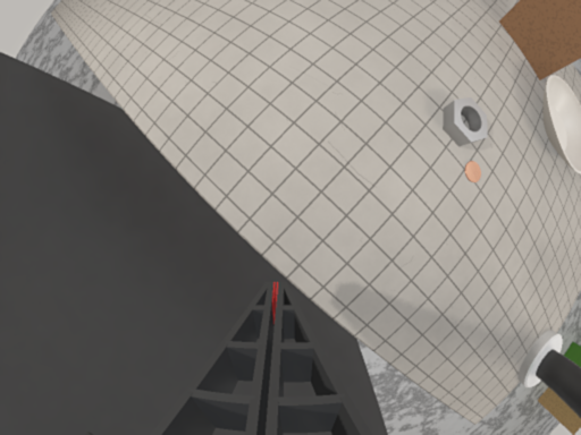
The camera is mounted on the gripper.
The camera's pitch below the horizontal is 85°.
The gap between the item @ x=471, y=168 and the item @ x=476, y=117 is 0.6 inches.
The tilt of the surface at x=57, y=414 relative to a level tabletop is 90°.
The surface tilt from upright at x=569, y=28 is 0°.
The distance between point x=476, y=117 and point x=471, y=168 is 1.9 inches.
